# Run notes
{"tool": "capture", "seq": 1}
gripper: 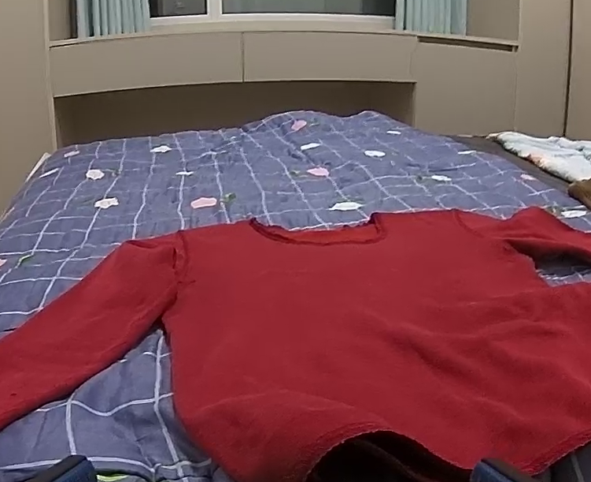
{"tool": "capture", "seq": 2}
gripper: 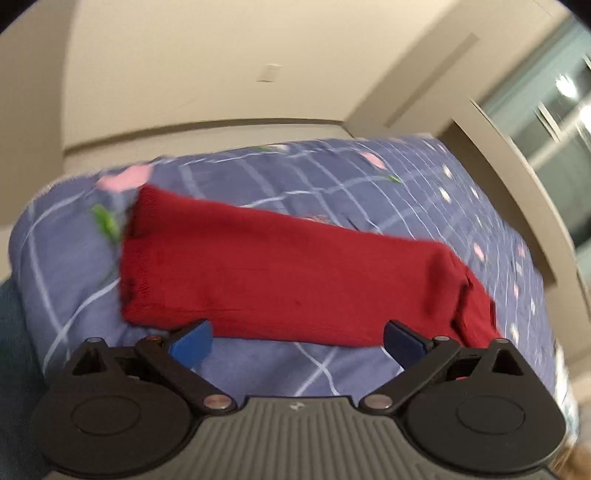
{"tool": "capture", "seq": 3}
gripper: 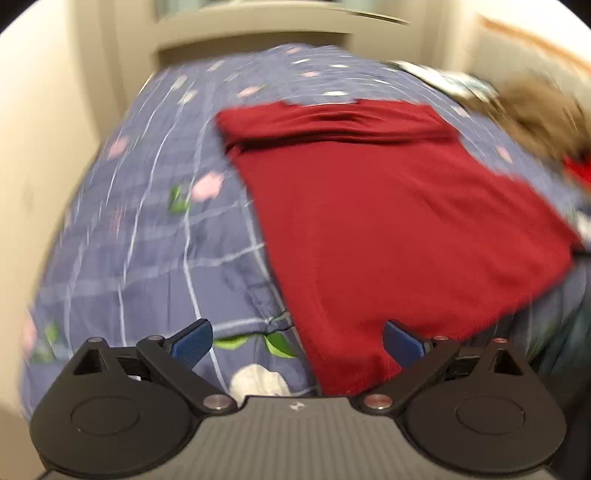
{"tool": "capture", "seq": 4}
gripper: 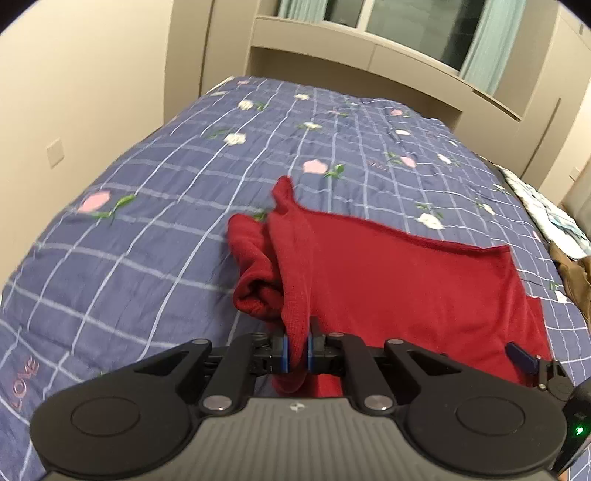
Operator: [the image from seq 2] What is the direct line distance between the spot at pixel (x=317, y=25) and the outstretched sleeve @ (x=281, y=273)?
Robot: About 1211 millimetres apart.
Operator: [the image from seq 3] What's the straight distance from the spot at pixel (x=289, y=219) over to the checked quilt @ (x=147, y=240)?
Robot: It's about 153 millimetres.
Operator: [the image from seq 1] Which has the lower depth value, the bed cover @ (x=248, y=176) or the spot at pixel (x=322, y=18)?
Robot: Looks like the bed cover @ (x=248, y=176).
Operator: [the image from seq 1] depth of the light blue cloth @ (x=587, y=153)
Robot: Roughly 1454 millimetres.
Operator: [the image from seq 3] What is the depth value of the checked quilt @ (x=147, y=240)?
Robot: It's about 261 millimetres away.
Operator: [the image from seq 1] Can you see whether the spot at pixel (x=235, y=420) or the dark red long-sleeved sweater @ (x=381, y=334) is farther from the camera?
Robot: That's the dark red long-sleeved sweater @ (x=381, y=334).
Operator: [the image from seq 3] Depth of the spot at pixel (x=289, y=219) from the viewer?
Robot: 256 millimetres, roughly.
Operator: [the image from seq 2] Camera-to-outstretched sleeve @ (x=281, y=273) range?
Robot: It's 194 millimetres away.
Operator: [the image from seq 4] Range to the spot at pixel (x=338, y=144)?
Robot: Somewhere near 571 millimetres.
